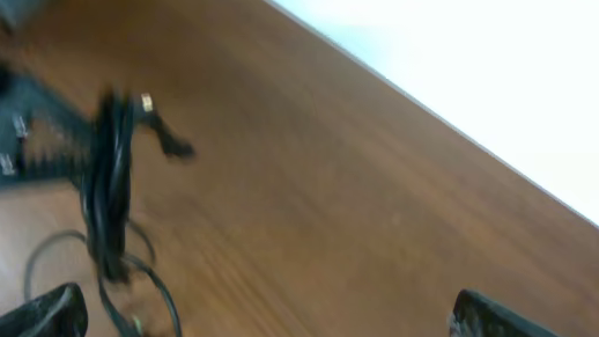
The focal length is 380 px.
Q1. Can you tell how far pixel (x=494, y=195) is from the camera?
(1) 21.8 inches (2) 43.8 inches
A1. (1)

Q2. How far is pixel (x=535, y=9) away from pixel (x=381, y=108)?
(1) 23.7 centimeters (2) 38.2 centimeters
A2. (1)

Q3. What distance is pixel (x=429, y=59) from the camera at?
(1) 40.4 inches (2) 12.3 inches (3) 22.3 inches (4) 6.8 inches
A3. (3)

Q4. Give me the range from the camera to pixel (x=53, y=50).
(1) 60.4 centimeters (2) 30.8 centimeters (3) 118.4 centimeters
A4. (1)

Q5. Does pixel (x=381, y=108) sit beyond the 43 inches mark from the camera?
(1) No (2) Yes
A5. (1)

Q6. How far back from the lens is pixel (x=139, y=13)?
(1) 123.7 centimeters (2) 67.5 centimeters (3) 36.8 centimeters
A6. (2)

